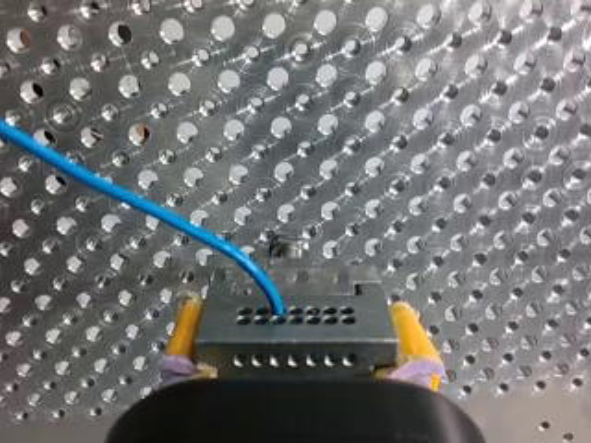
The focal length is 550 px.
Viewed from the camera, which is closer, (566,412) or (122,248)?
(122,248)

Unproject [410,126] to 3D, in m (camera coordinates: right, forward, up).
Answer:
(0.049, 0.239, 0.040)

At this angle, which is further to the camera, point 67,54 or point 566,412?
point 566,412

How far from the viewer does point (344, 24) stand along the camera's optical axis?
22.1cm

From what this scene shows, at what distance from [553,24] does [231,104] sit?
0.432 ft

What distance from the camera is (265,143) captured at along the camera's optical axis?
240mm

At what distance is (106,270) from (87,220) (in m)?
0.03

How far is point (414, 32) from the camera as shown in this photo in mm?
223

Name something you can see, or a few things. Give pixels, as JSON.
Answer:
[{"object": "blue cable", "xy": [82, 170]}, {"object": "grey connector", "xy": [303, 347]}]

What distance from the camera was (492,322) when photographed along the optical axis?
0.28 metres

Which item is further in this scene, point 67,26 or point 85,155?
point 85,155

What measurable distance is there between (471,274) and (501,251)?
1.7 centimetres

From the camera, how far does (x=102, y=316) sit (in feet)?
0.90

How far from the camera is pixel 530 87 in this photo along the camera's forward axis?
23.4 centimetres

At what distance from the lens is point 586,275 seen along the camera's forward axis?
0.27 m

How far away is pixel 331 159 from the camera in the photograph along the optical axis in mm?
244

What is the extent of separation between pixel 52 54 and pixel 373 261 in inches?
6.48

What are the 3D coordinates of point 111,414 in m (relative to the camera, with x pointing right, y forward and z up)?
(-0.100, 0.300, -0.105)
